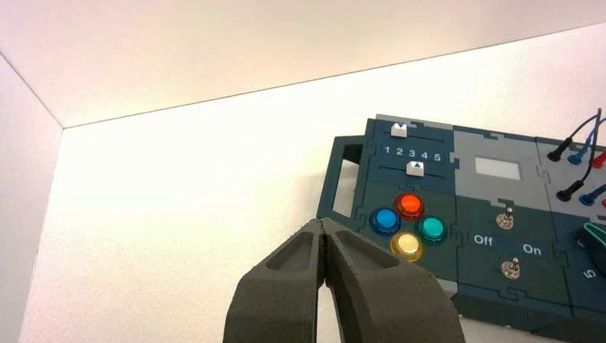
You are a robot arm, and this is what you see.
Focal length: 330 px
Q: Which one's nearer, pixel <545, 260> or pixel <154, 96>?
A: pixel <545, 260>
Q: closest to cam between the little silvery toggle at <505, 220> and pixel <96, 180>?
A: the little silvery toggle at <505, 220>
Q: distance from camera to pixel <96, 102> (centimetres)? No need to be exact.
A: 54 cm
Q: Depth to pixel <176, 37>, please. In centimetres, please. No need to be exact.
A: 49 cm
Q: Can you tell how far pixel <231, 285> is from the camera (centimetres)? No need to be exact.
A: 39 cm
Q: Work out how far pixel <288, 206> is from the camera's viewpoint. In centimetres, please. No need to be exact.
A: 45 cm
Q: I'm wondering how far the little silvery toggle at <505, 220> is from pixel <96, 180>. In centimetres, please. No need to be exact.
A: 54 cm
